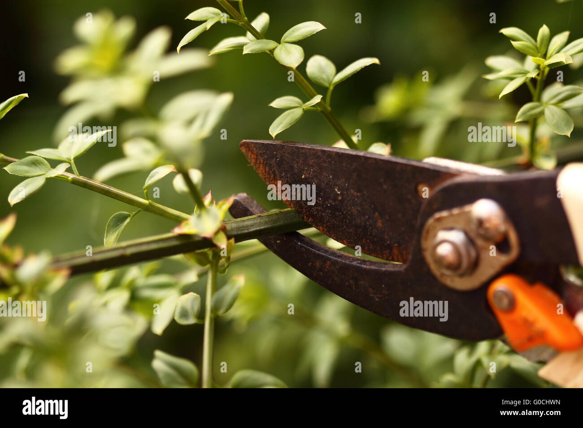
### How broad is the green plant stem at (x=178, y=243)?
0.2 inches

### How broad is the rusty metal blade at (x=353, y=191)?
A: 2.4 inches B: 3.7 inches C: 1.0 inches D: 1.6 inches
C

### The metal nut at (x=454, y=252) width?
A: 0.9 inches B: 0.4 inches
B

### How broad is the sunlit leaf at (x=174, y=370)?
0.4 inches

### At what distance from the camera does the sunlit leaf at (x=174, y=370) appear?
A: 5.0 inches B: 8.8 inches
B

